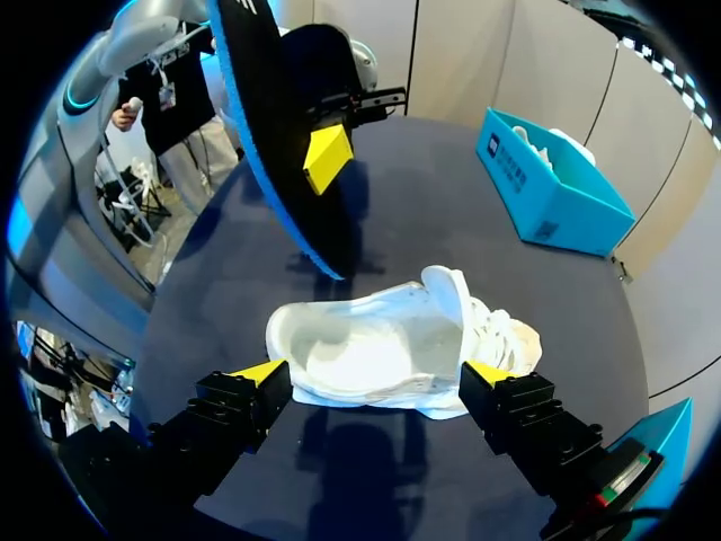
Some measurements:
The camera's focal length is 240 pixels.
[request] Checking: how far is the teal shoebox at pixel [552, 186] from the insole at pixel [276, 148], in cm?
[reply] 38.6
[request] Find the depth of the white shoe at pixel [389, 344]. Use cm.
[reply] 20.9
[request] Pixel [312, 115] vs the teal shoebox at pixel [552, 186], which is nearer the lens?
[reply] pixel [312, 115]
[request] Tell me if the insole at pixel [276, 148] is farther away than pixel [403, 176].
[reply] Nope.
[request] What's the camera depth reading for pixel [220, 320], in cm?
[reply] 27.0
